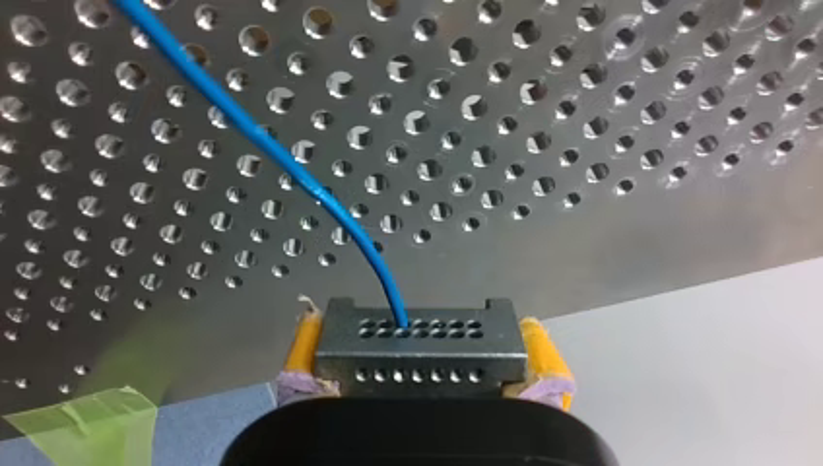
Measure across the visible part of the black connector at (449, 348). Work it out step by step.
Physical size ≈ 4.0 cm
Endpoints: (317, 348), (525, 348)
Size in the image = 525 − 317 = 208 px
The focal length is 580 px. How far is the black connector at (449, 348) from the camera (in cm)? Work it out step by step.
Depth = focal length × physical size / size in the image = 580 × 4.0 / 208 = 11.2 cm
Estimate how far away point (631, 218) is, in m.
0.24
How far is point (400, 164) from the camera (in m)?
0.21
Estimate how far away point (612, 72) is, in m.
0.19
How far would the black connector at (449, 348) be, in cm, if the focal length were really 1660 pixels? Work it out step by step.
Depth = focal length × physical size / size in the image = 1660 × 4.0 / 208 = 31.9 cm
